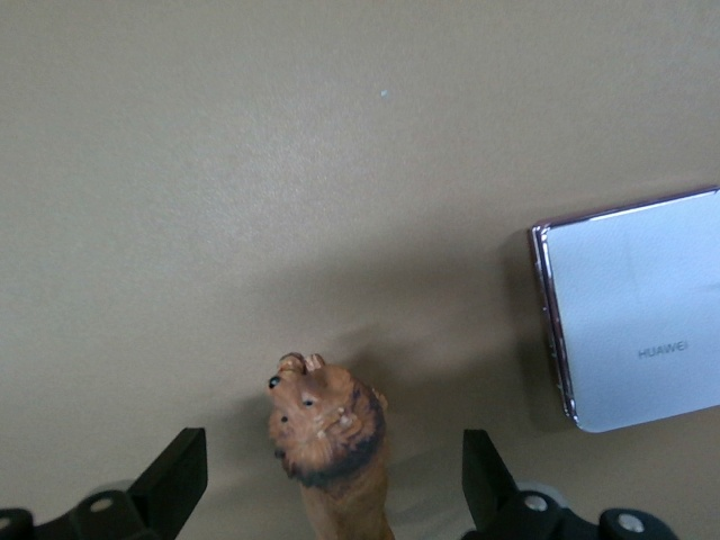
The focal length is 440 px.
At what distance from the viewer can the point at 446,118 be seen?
178mm

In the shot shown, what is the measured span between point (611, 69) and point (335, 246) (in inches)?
5.26

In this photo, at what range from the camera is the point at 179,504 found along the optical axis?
0.421 feet

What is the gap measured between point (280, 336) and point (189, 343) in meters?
0.040

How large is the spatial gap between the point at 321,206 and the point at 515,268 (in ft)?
0.283

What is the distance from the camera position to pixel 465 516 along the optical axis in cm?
19.7

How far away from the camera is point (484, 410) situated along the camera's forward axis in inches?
7.56

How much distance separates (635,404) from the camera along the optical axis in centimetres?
18.3

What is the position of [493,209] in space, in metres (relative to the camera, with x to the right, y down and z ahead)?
(0.054, -0.027, 0.182)

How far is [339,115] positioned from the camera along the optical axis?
17.8 centimetres

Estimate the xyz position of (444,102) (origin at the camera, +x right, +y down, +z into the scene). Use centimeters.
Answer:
(3.3, -7.0, 17.8)

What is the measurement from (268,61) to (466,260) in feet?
0.379

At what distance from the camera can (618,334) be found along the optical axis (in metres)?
0.180

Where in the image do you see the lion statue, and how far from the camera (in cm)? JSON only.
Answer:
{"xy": [329, 432], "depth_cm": 12.6}

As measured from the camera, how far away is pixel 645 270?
17.8cm
